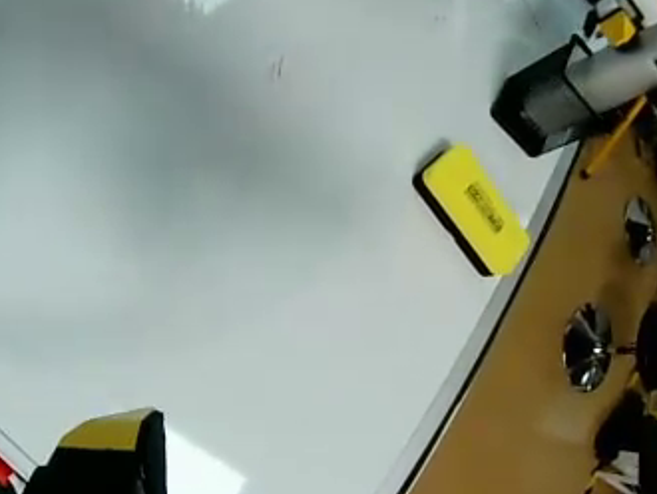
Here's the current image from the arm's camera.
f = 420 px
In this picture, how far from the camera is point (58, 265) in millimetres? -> 230 mm
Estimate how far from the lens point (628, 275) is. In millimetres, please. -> 1656 mm
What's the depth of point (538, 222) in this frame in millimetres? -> 379 mm
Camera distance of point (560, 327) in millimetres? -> 1431 mm
